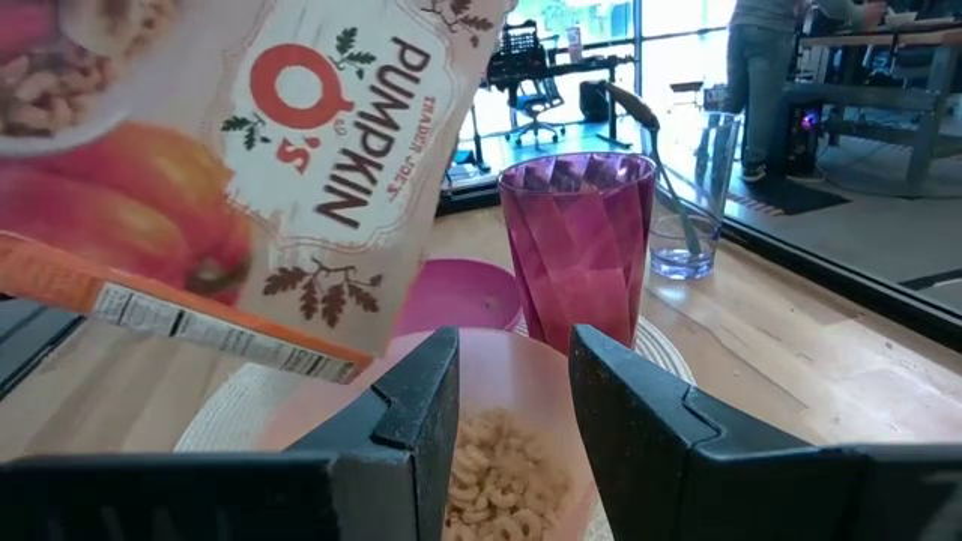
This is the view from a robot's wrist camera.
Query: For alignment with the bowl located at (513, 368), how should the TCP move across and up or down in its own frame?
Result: Right: 0.4 inches and down: 4.0 inches.
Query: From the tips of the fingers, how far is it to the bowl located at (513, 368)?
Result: About 7.2 inches.
